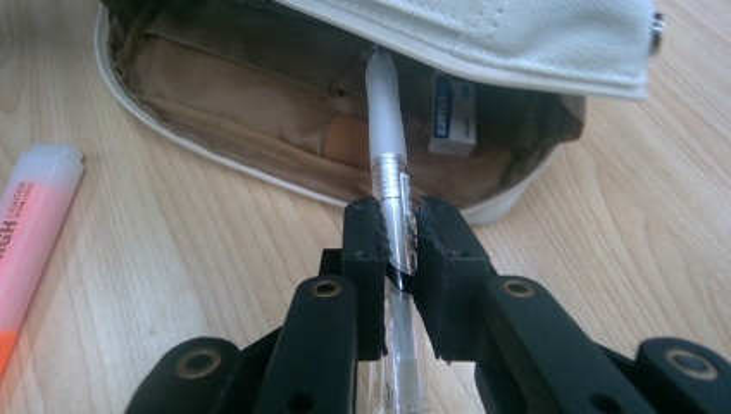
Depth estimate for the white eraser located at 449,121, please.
Roughly 0.151 m
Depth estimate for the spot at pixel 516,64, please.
Roughly 0.096 m
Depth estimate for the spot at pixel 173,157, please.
Roughly 0.174 m
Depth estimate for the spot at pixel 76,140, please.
Roughly 0.181 m
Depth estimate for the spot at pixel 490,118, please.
Roughly 0.162 m
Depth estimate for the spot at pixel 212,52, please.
Roughly 0.182 m
